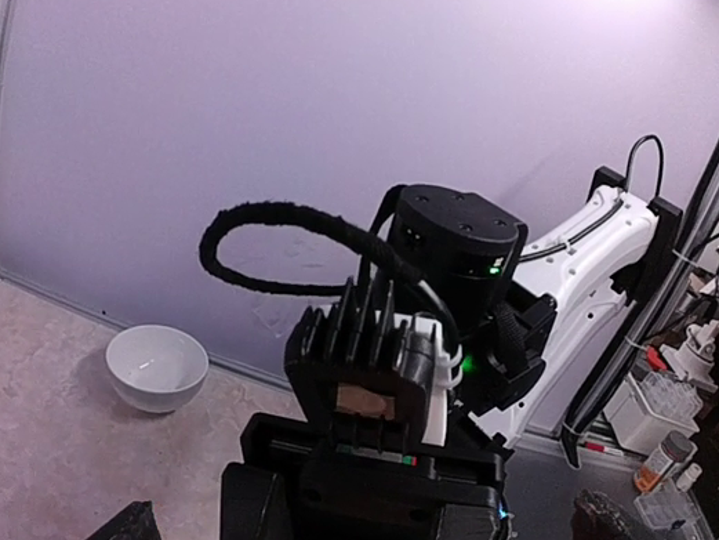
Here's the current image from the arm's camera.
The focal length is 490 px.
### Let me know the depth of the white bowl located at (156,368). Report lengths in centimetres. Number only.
54.6

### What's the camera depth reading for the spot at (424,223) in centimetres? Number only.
19.8

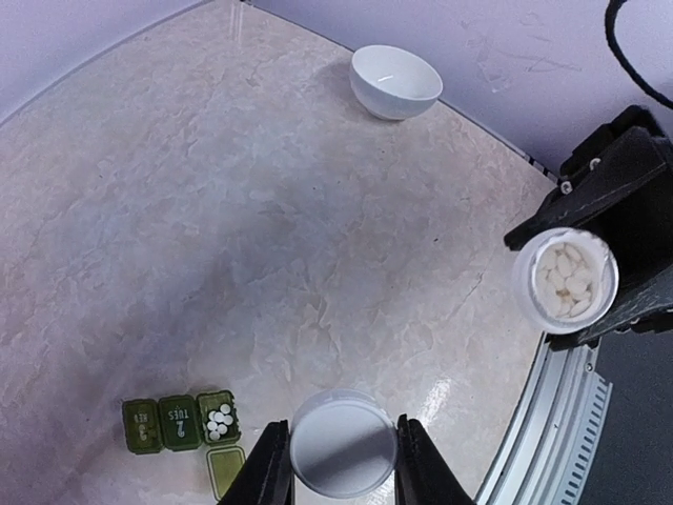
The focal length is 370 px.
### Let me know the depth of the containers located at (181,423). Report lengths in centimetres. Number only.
23.4

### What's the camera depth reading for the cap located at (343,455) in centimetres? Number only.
8.4

